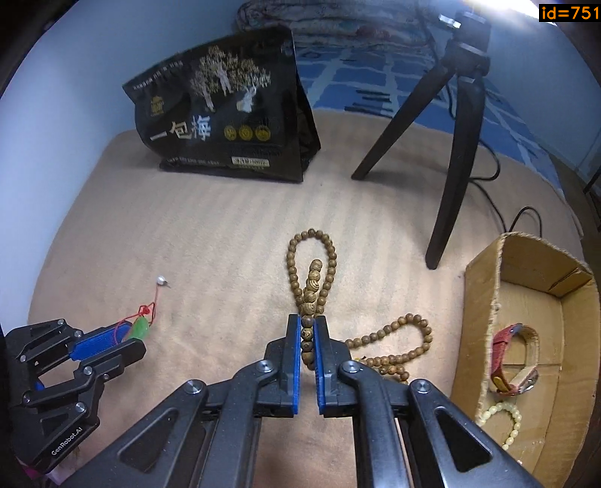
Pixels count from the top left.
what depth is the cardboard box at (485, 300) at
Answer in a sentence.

Its depth is about 11.3 centimeters.

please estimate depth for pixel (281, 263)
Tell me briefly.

Roughly 19.6 centimeters.

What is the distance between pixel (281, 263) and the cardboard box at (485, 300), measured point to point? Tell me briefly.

~16.1 centimeters

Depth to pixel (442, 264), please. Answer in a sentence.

Pixel (442, 264) sits about 18.0 centimeters away.

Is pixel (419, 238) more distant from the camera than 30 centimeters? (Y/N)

N

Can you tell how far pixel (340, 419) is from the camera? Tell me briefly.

13.6 centimeters.

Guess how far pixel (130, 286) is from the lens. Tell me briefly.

Depth: 20.4 centimeters.

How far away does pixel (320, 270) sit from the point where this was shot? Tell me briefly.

18.9 centimeters from the camera.

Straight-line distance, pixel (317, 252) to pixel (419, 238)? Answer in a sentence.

That's roughly 9.6 centimeters.

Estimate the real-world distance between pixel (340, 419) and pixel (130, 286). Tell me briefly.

About 24.4 centimeters apart.

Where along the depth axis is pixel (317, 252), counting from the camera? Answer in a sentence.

Its depth is about 19.7 centimeters.

